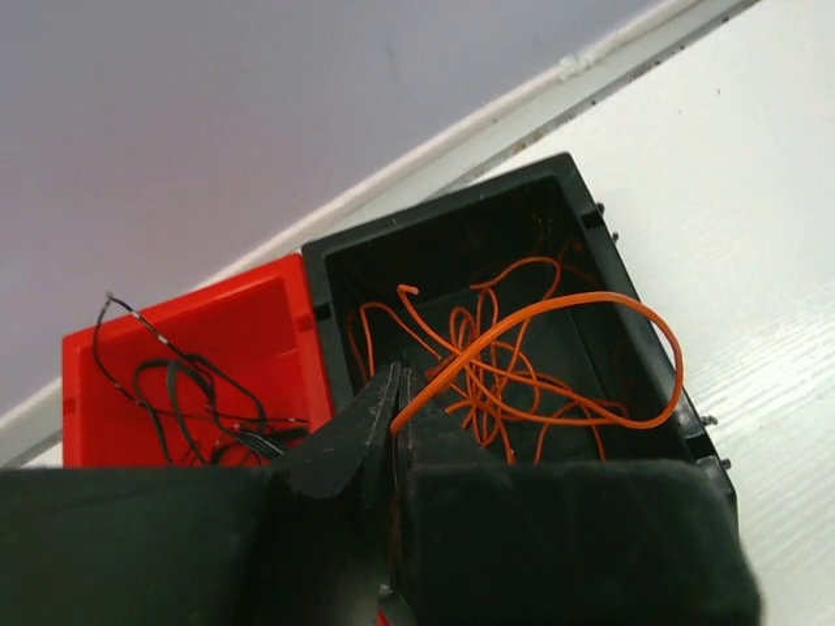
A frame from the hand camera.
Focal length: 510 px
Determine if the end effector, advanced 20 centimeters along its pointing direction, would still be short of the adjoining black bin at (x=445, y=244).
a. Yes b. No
b.
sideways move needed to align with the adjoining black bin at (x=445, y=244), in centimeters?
Right: 1.7 centimeters.
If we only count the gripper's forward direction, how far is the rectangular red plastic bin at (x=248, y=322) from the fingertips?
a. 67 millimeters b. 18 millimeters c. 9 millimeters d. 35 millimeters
a.
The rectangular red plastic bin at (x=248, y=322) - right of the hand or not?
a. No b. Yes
a.
